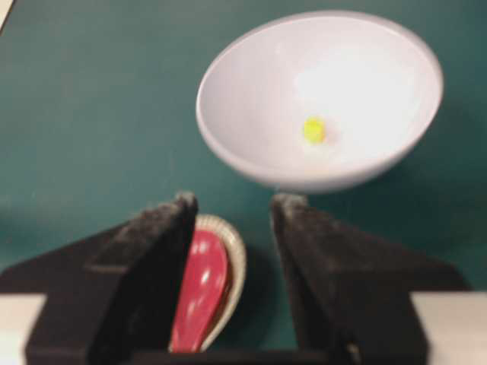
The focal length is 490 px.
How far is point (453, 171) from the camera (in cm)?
33.7
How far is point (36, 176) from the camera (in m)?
0.407
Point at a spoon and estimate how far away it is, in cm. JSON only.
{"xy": [202, 286], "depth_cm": 29.3}
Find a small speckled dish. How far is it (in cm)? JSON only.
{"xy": [231, 258], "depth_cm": 30.1}
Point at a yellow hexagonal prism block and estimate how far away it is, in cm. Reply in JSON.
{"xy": [314, 130], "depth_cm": 35.0}
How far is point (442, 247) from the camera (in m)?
0.305
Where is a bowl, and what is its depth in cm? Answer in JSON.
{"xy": [252, 130], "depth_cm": 35.8}
